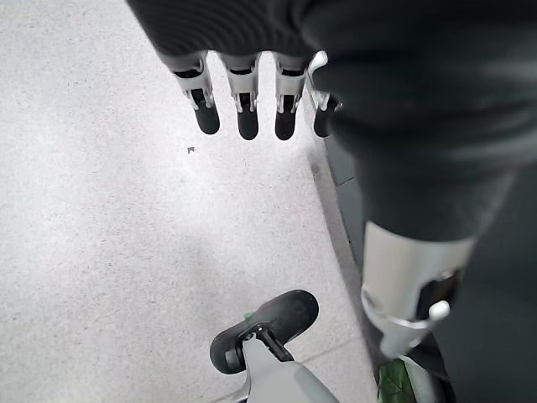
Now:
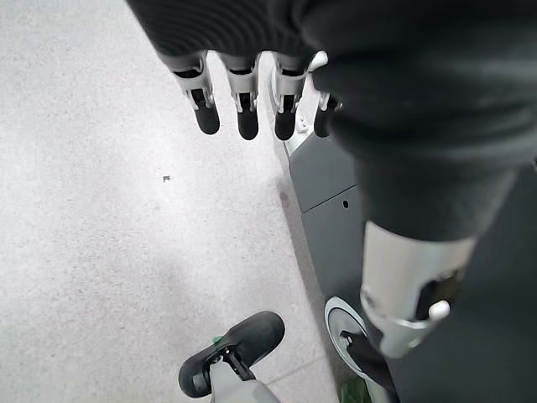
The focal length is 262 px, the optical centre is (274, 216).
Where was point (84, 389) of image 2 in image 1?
[117, 363]
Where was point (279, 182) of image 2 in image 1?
[310, 153]
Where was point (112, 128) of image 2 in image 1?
[133, 96]
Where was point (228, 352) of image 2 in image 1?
[261, 329]
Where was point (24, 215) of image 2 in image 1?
[51, 188]
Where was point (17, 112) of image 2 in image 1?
[37, 81]
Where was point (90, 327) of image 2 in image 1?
[121, 301]
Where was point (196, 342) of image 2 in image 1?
[227, 318]
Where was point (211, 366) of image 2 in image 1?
[244, 343]
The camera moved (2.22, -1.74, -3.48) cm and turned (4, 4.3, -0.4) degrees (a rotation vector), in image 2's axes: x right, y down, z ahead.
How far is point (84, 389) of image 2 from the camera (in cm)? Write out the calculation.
Same point in image 1: (117, 363)
Lens distortion: small
Corrected for the turn = (117, 363) rotated by (-4, -4.3, 0.4) degrees = (80, 395)
Shift in y = 395 − 389 = 6 px, too small to triangulate
Estimated depth ≈ 39.1 cm
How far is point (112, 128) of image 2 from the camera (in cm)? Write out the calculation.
Same point in image 1: (133, 96)
Lens distortion: small
Corrected for the turn = (133, 96) rotated by (-4, -4.3, 0.4) degrees = (112, 112)
Shift in y = 112 − 128 = -16 px
Pixels from centre = 112 − 216 = -104 px
Depth = (focal length × move down − pixels from centre × move ahead) / shift = (262 × (-1.74) − (-104) × (-3.48)) / (-16) = (-455.88 − 361.92) / (-16) = -817.8 / (-16) = 51.1 cm
